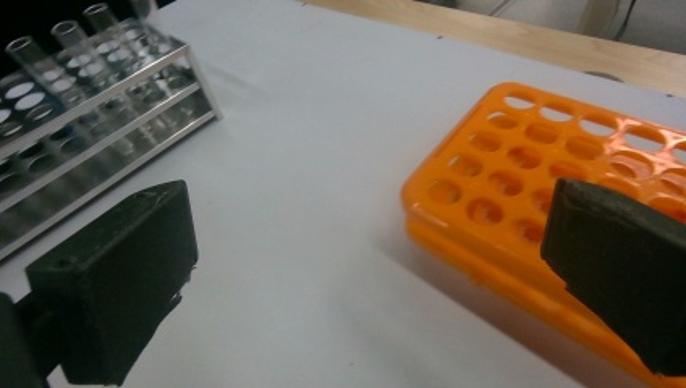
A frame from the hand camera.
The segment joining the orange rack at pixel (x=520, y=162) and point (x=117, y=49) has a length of 12.1 in.
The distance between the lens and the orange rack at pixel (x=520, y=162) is 7.5 in.
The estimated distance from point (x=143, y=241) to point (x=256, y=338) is 5.8 in.
